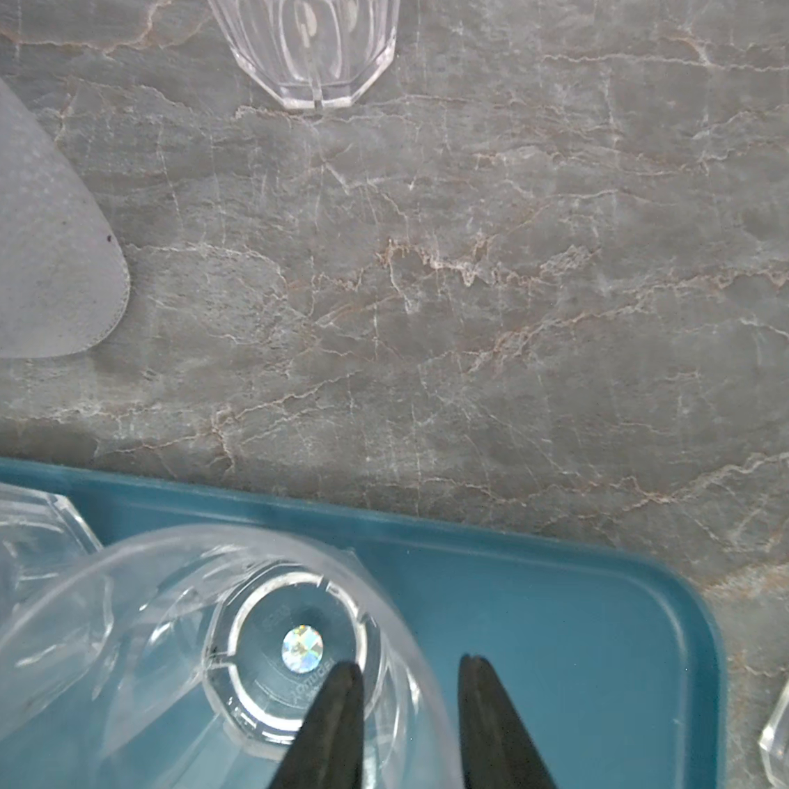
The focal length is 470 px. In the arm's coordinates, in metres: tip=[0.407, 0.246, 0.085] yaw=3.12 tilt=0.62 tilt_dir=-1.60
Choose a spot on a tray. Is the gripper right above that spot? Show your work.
Tray: pixel (597, 636)
Going straight down, the gripper lands at: (401, 602)
Error right in the picture: about 0.068 m
Error up in the picture: about -0.012 m
Picture right, in the arm's axes = (cos(yaw), sin(yaw)) = (cos(3.12), sin(3.12)) = (-1.000, 0.022)
Picture up, in the arm's axes = (-sin(yaw), cos(yaw)) = (-0.022, -1.000)
Move = error right * picture right + error up * picture up = 0.068 * (-1.000, 0.022) + (-0.012) * (-0.022, -1.000) = (-0.068, 0.013) m
New position = tip + move = (0.407, 0.246) + (-0.068, 0.013) = (0.339, 0.259) m
Length of the move = sqrt((-0.068)^2 + 0.013^2) = 0.069 m
Lined up (within 0.02 m)? 0.069 >= 0.02, so no
